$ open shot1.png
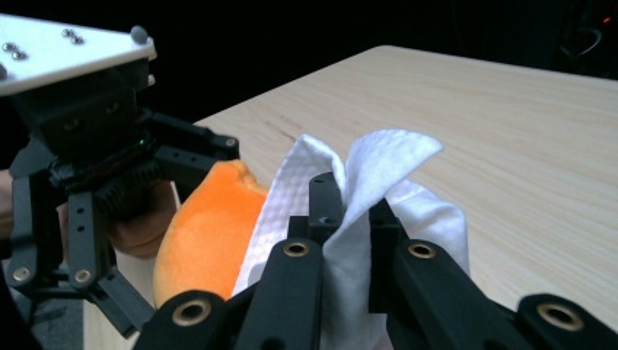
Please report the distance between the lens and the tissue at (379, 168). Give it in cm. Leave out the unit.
8.6

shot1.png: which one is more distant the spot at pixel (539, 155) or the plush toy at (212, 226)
spot at pixel (539, 155)

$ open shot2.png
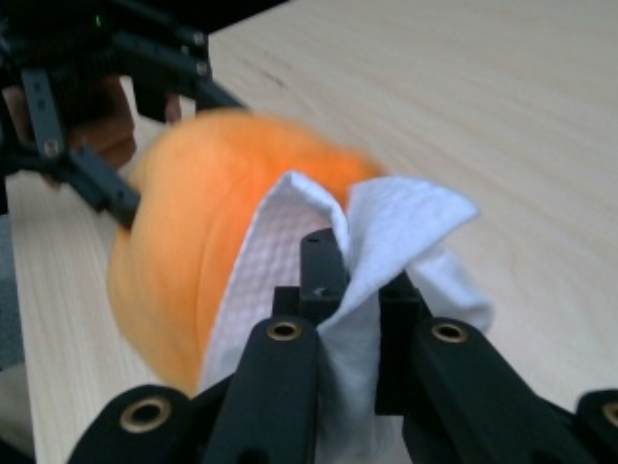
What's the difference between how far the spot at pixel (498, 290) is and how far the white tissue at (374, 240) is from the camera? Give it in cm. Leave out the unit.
12.5

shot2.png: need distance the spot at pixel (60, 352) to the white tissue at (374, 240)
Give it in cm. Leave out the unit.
22.1

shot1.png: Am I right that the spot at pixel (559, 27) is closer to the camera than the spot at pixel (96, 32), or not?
no

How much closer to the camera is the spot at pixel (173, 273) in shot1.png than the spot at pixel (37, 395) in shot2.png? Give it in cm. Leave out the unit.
10.1

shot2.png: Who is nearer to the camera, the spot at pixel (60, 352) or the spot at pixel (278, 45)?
spot at pixel (60, 352)

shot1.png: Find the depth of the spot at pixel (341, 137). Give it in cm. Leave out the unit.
39.8

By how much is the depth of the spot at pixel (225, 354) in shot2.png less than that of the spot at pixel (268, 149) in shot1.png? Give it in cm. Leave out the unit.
31.1

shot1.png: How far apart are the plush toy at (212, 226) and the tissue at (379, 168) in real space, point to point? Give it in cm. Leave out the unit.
7.0

